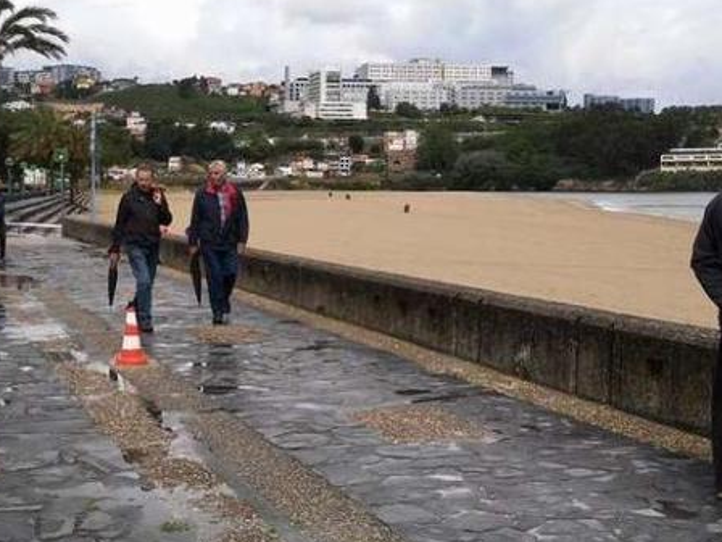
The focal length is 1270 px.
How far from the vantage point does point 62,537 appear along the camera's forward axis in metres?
5.52

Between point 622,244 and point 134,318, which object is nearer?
point 134,318

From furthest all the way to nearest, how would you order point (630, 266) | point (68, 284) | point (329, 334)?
point (630, 266), point (68, 284), point (329, 334)

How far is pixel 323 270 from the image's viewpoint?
50.8 ft

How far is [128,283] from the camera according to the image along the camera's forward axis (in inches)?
780

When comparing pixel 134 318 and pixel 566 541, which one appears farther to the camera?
pixel 134 318

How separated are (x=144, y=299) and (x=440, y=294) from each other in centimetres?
318

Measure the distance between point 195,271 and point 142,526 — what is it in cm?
978

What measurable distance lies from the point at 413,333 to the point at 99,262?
1443cm

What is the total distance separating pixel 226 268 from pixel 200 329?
0.71 m

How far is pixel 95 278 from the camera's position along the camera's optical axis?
830 inches

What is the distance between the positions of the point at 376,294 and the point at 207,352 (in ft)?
8.11

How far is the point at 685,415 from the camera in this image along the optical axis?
8.04m

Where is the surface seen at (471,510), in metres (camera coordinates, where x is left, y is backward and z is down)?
(-0.52, -6.09, 1.14)

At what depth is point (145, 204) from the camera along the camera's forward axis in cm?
1334

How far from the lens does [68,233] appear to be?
38.5 m

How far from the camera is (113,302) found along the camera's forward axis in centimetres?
1634

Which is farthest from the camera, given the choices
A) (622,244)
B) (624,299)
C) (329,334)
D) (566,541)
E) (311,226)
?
(311,226)

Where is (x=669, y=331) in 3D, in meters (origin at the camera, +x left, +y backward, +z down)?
(-2.02, -8.43, 0.40)

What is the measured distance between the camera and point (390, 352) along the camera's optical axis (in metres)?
11.8

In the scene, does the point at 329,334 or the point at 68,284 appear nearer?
the point at 329,334

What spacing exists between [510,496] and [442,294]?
5525 millimetres

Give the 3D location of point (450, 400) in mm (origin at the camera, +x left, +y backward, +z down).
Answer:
(-639, -9149, 930)
